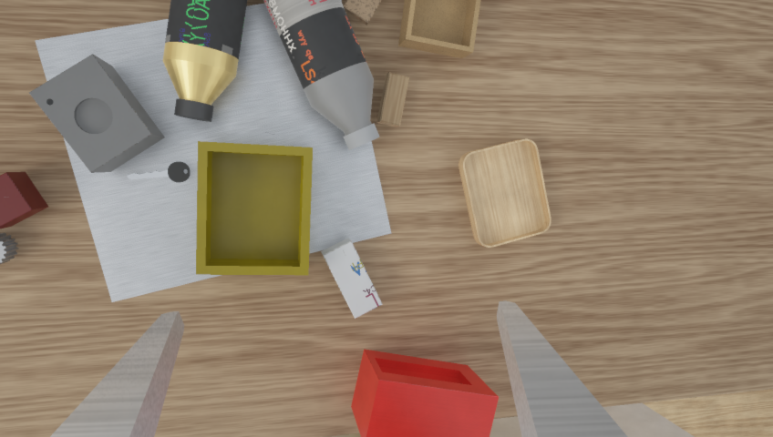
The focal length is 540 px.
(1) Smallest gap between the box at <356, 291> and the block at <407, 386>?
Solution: 0.04 meters
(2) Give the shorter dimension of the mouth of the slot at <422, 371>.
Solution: 0.04 meters
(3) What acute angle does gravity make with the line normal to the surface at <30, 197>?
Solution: 90 deg
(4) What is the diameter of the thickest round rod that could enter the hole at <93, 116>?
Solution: 0.03 meters
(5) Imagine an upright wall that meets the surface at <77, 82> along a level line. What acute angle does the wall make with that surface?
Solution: 90 deg
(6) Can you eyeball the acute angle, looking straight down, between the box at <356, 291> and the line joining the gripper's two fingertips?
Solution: 66 deg
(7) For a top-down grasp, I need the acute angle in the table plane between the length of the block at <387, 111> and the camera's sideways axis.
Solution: 79 deg
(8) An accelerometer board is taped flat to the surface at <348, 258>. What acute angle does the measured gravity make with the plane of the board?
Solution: 90 deg
